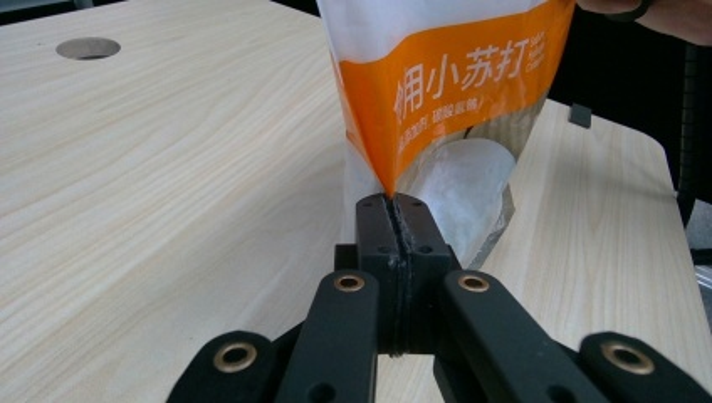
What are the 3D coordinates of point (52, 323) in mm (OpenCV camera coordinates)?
(-131, 53, 157)

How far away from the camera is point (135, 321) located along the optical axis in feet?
0.535

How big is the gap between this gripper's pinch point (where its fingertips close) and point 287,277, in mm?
97

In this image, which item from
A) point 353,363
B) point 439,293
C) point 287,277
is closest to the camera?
point 353,363

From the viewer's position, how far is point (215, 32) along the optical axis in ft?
1.283

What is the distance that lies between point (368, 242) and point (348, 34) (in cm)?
4.9

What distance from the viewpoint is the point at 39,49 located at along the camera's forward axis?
1.018 ft

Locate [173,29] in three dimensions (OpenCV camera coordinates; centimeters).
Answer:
(-19.1, -18.1, 38.1)

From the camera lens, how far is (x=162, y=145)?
9.84 inches

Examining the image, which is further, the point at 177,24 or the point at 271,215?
the point at 177,24

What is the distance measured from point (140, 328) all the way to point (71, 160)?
133 millimetres

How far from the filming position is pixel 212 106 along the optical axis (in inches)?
11.50

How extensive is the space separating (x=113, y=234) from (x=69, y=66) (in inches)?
7.87

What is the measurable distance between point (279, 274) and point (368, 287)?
0.130 metres

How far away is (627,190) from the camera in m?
0.300

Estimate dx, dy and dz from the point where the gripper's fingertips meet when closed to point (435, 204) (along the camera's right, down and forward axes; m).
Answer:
(0.024, -0.005, 0.044)

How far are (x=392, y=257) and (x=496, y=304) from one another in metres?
0.023

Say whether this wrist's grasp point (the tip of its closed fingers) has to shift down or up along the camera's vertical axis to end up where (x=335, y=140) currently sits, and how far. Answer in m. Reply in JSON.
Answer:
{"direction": "up", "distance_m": 0.054}

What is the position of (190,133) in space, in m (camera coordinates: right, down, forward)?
(-0.119, -0.049, 0.263)

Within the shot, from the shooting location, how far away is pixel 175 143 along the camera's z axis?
0.830ft

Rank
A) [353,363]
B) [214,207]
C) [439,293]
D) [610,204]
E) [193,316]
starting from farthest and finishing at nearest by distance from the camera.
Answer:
[610,204] → [214,207] → [193,316] → [439,293] → [353,363]

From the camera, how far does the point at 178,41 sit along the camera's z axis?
1.195ft

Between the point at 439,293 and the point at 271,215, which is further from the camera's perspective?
the point at 271,215

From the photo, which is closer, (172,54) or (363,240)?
(363,240)

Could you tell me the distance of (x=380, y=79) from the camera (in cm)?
9.1

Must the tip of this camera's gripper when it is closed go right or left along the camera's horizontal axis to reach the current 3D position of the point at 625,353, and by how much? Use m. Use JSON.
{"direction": "right", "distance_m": 0.032}
